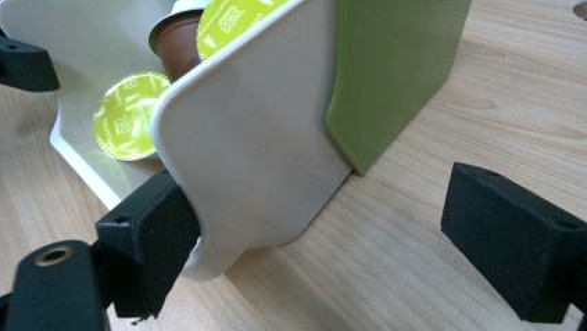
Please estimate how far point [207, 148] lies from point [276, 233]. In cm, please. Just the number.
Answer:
7.8
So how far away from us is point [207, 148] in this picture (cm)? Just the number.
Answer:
7.4
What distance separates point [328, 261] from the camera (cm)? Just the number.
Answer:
15.2
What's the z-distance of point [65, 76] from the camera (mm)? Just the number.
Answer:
160
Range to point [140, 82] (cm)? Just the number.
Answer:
15.9
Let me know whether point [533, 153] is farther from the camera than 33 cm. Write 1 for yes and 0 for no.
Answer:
0
